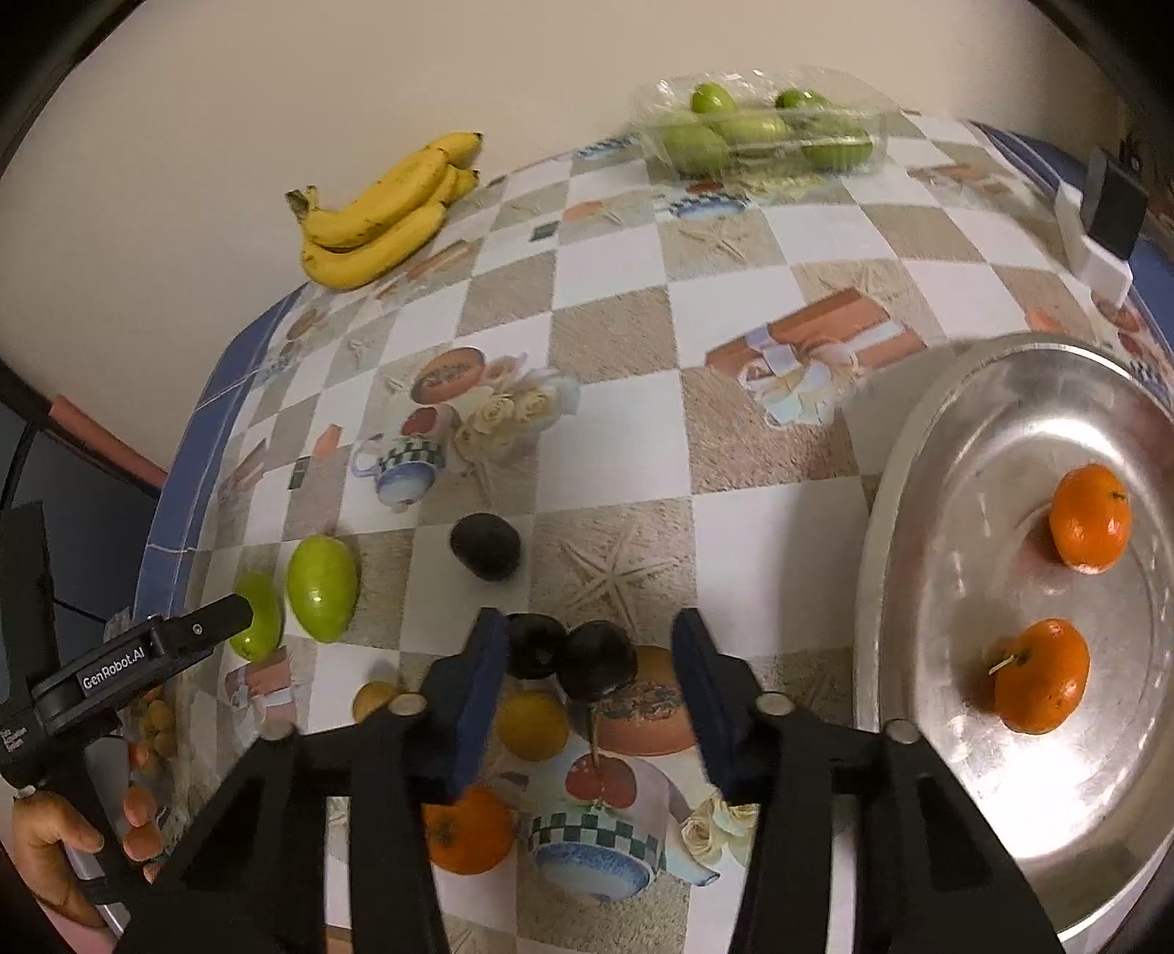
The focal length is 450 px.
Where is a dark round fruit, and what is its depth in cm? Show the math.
Position in the image: (483, 541)
Opposite edges: (461, 518), (514, 571)
Size in pixels = √((514 - 461)² + (571 - 518)²) = 75 px
Actual size ≈ 2.9 cm
Distance = focal length × actual size / size in pixels = 450 × 2.9 / 75 = 17.4 cm
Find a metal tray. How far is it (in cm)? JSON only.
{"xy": [960, 564], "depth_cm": 11.7}
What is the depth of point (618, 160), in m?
0.301
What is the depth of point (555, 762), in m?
0.146
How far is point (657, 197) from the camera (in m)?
0.255
